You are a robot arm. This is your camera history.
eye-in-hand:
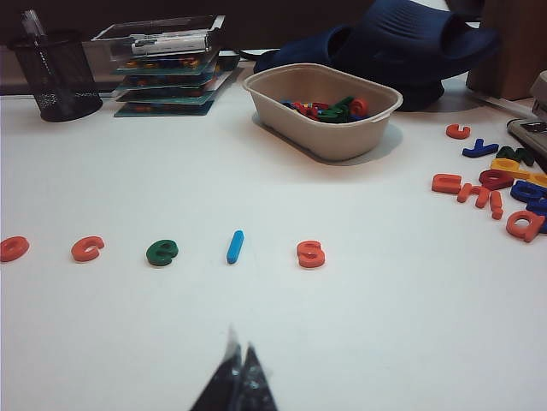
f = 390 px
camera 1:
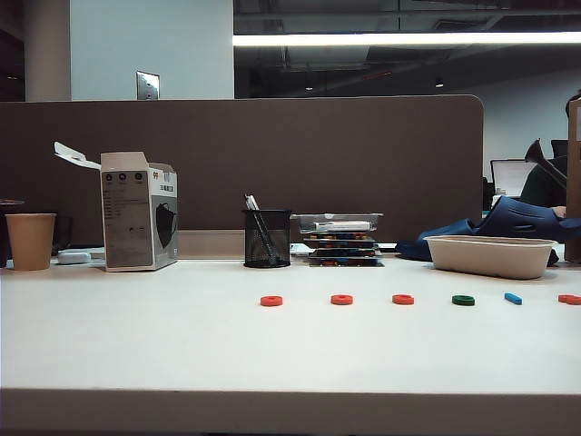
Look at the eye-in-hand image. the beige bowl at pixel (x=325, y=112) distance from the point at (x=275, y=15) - 28 centimeters.
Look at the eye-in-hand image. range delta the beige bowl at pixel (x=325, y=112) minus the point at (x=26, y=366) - 21 centimeters.
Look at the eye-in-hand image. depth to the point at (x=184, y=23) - 60 centimeters.
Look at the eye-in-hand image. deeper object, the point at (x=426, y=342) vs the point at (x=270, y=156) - The point at (x=270, y=156).
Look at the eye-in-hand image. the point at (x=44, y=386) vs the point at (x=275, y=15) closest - The point at (x=44, y=386).
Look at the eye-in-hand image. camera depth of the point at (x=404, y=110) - 48 centimeters.
